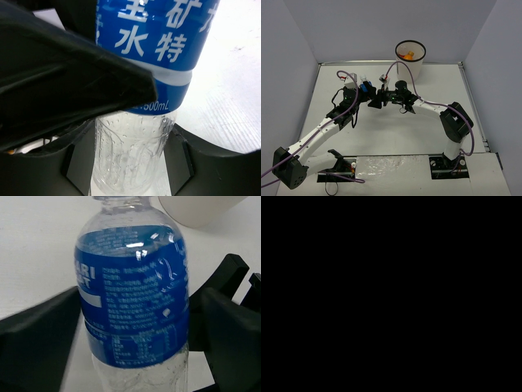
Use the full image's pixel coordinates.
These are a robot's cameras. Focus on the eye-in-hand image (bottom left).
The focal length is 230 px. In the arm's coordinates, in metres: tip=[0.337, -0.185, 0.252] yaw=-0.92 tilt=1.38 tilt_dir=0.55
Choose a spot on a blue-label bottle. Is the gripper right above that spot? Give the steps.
Blue-label bottle: at (133, 291)
Going straight down, the gripper lands at: (143, 292)
Gap right in the picture ≈ -0.021 m
Gap up in the picture ≈ -0.014 m
Picture right, in the arm's axes = (cos(yaw), sin(yaw)) = (cos(-0.92), sin(-0.92)) = (0.606, -0.796)
Picture up, in the arm's axes = (-sin(yaw), cos(yaw)) = (0.796, 0.606)
Move = gap right · picture right + gap up · picture up = -0.021 · (0.606, -0.796) + (-0.014) · (0.796, 0.606) = (-0.024, 0.008) m
New position = tip + move = (0.337, -0.185) + (-0.024, 0.008) = (0.313, -0.177) m
Distance to move = √((-0.024)² + 0.008²) = 0.025 m
Lined up (within 0.02 m)? 0.025 ≥ 0.02, so no
